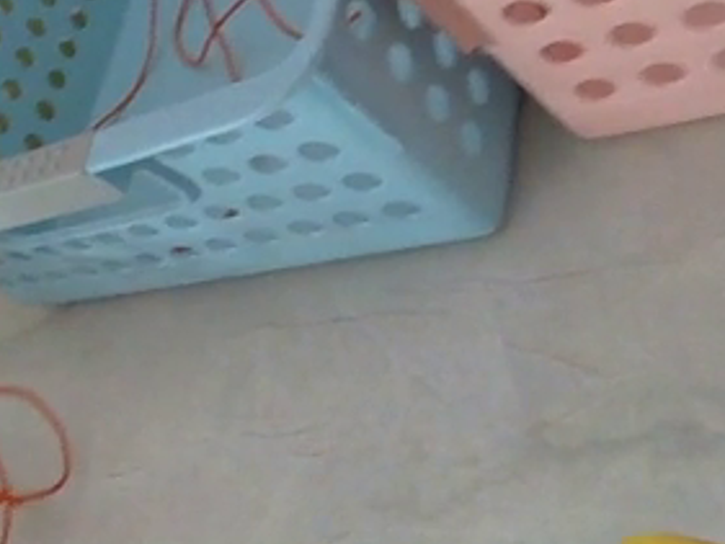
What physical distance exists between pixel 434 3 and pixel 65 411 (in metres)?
0.194

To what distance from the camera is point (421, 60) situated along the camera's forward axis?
216mm

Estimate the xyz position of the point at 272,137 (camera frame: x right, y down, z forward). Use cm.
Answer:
(-1.9, -2.8, 21.3)

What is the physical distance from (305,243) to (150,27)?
6.11 inches

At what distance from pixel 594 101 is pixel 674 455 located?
0.076 m

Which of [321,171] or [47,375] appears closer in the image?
[321,171]

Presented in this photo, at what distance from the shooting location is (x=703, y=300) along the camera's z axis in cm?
21.4

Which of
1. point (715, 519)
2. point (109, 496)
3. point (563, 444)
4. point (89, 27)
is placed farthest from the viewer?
point (89, 27)

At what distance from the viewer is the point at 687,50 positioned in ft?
0.671

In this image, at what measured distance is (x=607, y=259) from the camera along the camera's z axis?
23.1cm

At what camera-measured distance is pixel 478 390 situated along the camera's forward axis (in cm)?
23.6

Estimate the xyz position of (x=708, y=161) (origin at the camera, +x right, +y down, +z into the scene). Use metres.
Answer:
(0.074, -0.024, 0.227)

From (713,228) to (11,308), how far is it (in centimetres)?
25.7

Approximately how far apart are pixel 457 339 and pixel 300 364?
0.156 feet

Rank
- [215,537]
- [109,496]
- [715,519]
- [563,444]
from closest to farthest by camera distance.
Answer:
1. [715,519]
2. [563,444]
3. [215,537]
4. [109,496]

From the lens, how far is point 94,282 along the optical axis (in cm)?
31.5

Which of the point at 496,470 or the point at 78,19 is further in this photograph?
the point at 78,19

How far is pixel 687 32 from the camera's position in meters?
0.199

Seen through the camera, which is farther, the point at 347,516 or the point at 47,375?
the point at 47,375

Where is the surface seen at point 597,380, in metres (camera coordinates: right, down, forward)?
(0.048, 0.022, 0.220)

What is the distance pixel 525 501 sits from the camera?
0.715 feet

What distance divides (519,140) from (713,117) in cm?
4.7

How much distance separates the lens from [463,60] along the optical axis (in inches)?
9.14
